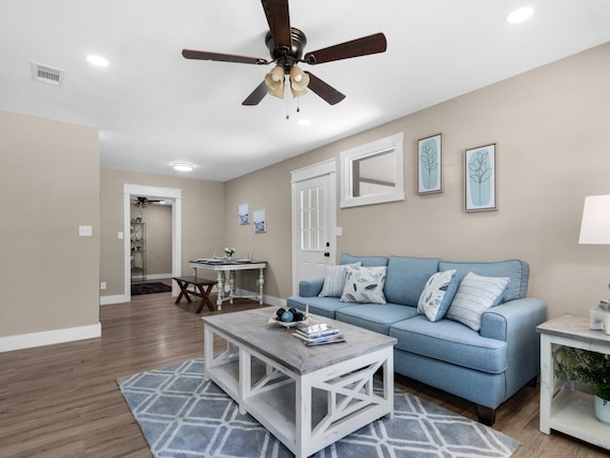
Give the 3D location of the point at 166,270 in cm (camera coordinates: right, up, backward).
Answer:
(-417, -127, -997)

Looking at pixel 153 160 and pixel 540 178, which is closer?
pixel 540 178

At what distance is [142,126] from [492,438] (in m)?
4.26

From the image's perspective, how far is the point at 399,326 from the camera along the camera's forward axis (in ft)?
7.75

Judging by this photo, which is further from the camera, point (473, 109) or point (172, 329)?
point (172, 329)

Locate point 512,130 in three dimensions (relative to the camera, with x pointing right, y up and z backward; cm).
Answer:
(170, 81, -261)

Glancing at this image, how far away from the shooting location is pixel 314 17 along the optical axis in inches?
76.3

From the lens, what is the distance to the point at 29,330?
348 centimetres

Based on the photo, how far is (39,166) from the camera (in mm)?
3551

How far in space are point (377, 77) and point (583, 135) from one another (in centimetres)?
155

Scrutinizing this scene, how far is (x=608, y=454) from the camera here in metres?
1.65

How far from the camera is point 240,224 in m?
6.62

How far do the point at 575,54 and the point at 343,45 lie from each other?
1.82m

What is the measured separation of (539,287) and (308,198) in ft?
10.1

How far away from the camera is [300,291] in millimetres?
3575

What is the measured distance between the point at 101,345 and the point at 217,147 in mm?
2816

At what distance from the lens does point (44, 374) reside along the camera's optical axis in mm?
2768

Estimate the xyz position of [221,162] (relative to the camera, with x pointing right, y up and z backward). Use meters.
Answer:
(-1.41, 1.12, -5.54)

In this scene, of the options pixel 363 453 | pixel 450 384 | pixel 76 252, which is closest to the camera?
pixel 363 453

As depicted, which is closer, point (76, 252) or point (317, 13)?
point (317, 13)

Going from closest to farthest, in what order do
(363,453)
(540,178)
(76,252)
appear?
(363,453)
(540,178)
(76,252)

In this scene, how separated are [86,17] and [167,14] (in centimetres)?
49

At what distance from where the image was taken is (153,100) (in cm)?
311
